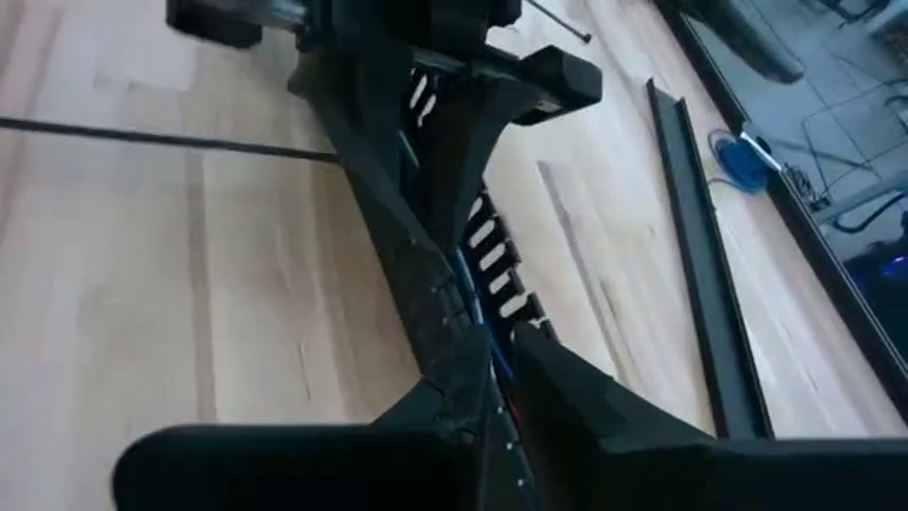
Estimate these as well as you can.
Query: Quick one: gripper-relative move to the black cover bar at x=729, y=369, all three components?
Result: Right 194 millimetres / down 144 millimetres / forward 196 millimetres.
